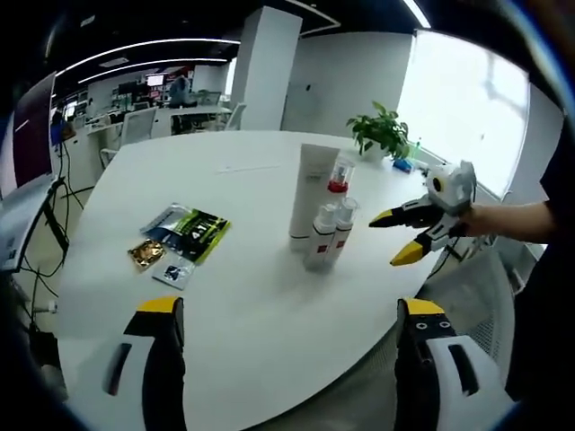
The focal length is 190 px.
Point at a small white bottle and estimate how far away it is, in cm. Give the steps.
Pixel: (324, 224)
Opposite edges: (311, 234), (332, 239)
Size in pixels = √((332 - 311)² + (239 - 234)²) = 22 px
Actual size ≈ 3.2 cm
Distance = focal length × actual size / size in pixels = 190 × 3.2 / 22 = 27.6 cm
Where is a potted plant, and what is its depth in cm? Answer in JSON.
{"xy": [380, 136], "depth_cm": 88.5}
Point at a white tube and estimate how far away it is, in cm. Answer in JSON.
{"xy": [316, 159], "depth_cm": 24.8}
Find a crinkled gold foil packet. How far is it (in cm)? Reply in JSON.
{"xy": [150, 250], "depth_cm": 26.1}
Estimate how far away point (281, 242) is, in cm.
35.0
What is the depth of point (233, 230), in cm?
35.2
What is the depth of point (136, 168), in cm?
48.8
